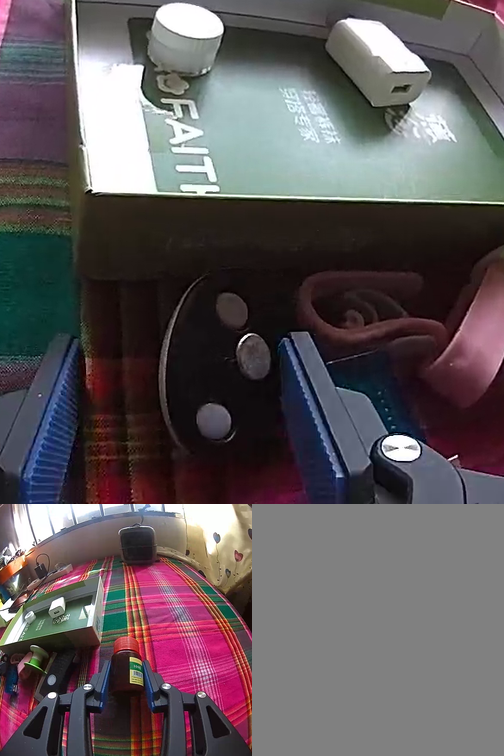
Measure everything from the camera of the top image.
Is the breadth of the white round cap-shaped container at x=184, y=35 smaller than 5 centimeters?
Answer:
Yes
